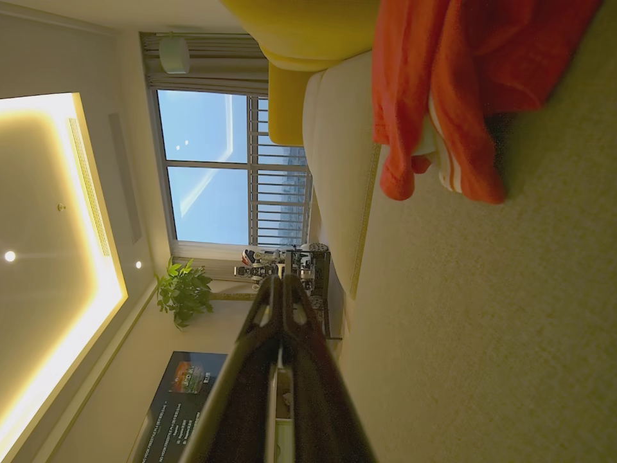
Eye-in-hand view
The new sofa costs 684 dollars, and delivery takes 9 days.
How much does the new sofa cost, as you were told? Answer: 684 dollars
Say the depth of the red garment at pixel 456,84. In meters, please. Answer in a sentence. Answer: Along the camera's viewing axis, the red garment at pixel 456,84 is 0.16 m out.
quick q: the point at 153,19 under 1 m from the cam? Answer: No
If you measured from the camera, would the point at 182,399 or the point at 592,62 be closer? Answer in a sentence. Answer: Between the point at 592,62 and the point at 182,399, the nearer to the camera turns out to be the point at 592,62.
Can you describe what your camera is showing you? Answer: It shows a sideways view of a living room with an orange-red garment on a pale sofa, yellow cushions, a window with curtains, a plant, a screen and a lit ceiling, with your dark gripper in front.
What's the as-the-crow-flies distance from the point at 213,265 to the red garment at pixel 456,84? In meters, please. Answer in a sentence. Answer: Measured point to point, the point at 213,265 and the red garment at pixel 456,84 are 4.64 m apart.
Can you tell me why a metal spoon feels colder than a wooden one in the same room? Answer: Metal conducts heat away from your hand faster than wood does.
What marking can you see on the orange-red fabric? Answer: It has a pale stripe running along part of it.
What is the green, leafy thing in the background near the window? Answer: A potted plant
